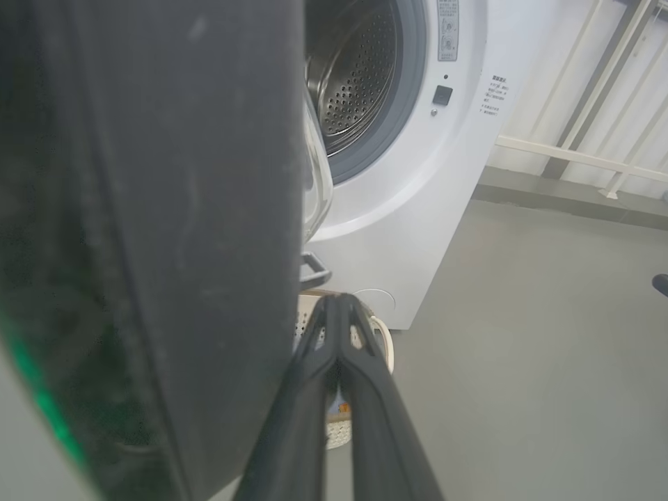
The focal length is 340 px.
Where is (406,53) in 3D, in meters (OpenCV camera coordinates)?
(0.085, -0.232, 0.394)

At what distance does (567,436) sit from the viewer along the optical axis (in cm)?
58.2

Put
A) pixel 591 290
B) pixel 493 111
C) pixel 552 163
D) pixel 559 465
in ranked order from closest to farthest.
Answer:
pixel 493 111 < pixel 559 465 < pixel 591 290 < pixel 552 163

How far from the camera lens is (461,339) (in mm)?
730

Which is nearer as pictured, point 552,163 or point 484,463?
point 484,463

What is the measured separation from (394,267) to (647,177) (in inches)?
55.31

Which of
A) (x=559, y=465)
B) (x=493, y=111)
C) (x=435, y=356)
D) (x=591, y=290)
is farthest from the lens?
(x=591, y=290)

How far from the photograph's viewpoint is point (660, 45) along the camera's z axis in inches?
40.95

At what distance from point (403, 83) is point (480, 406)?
1.799ft

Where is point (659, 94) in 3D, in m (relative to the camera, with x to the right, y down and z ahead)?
(1.167, -0.558, 1.139)

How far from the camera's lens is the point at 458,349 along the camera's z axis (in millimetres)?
704

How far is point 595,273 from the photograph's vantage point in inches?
40.28

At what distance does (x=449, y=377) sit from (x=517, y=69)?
52.0 centimetres

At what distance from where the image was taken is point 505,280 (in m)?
0.925

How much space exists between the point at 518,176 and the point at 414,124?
1169 millimetres

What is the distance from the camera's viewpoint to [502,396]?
2.075 feet

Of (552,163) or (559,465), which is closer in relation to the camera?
(559,465)

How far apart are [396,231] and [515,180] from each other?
3.519 ft

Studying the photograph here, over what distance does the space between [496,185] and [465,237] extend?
1.298ft

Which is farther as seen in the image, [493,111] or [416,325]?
[416,325]

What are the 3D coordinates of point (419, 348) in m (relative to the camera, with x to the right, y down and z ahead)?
(0.169, 0.196, 0.691)

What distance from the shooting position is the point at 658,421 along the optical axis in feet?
2.058

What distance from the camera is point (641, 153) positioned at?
1.262m
